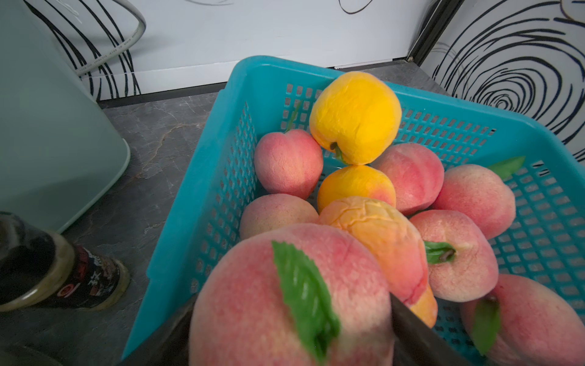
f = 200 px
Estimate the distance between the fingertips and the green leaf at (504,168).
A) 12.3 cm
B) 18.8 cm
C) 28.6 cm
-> C
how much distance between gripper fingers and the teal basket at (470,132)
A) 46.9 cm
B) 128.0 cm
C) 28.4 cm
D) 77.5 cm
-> C
